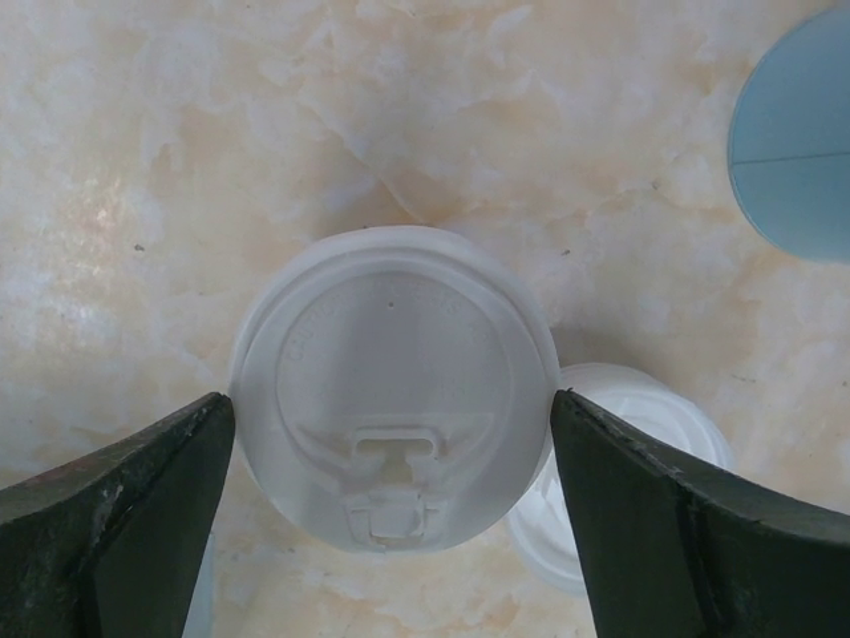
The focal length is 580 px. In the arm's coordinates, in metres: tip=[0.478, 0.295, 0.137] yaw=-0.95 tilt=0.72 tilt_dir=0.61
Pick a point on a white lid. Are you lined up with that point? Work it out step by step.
White lid: pixel (396, 364)
Spot straight below the gripper: (391, 402)
Offset right in the picture ≈ 0.002 m
Offset up in the picture ≈ 0.011 m
Picture right, in the arm's axes = (cos(yaw), sin(yaw)) = (cos(-0.95), sin(-0.95)) = (0.582, -0.813)
Picture up, in the arm's axes = (-sin(yaw), cos(yaw)) = (0.813, 0.582)
Move = offset right × picture right + offset up × picture up = 0.002 × (0.582, -0.813) + 0.011 × (0.813, 0.582) = (0.010, 0.005) m
New position = tip + move = (0.478, 0.295) + (0.010, 0.005) = (0.488, 0.300) m
Distance to move = √(0.010² + 0.005²) = 0.011 m
Lined up (within 0.02 m)? 0.011 < 0.02, so yes
